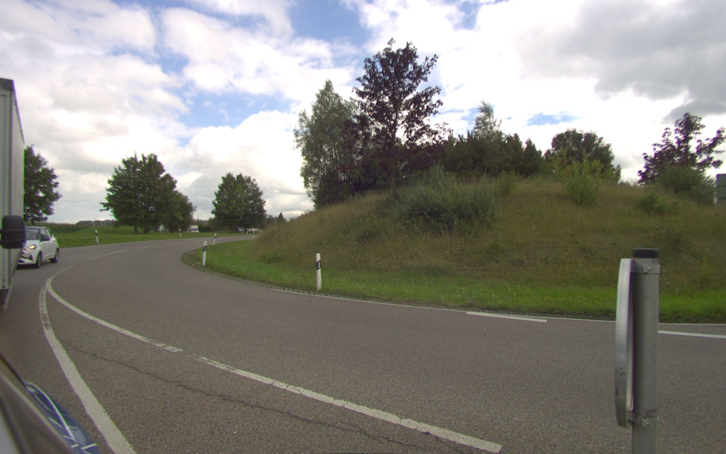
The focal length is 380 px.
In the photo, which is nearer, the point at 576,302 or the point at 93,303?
the point at 93,303

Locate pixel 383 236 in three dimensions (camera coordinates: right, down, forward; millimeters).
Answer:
(1142, 462, 16430)

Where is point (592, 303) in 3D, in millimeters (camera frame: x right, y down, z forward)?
(5603, 1793, 8978)

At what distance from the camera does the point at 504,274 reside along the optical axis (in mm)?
12312

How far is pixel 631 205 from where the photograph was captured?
15837 millimetres

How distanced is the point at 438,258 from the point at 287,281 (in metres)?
5.46

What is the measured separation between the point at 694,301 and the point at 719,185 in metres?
15.7

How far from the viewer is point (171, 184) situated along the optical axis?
5272cm

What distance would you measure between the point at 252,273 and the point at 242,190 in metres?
57.5

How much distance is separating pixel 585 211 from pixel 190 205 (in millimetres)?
64638

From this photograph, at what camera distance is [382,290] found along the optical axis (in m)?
11.0

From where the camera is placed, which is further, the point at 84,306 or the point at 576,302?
the point at 576,302

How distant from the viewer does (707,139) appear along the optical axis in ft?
85.8

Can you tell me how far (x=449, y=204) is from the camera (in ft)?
52.7

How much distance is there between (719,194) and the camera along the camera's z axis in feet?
62.3

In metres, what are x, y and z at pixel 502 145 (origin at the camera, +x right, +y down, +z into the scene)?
(10.58, -5.73, 27.55)

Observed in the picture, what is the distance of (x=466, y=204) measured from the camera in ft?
52.1

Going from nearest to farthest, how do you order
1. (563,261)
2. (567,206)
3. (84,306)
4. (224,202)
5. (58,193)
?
(84,306) → (563,261) → (567,206) → (58,193) → (224,202)

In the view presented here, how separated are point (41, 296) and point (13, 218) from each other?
5235 mm

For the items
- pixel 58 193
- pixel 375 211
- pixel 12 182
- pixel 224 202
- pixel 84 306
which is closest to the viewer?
pixel 12 182

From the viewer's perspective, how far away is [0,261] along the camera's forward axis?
17.8ft

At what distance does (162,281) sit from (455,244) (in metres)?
10.2

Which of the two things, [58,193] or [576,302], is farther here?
[58,193]
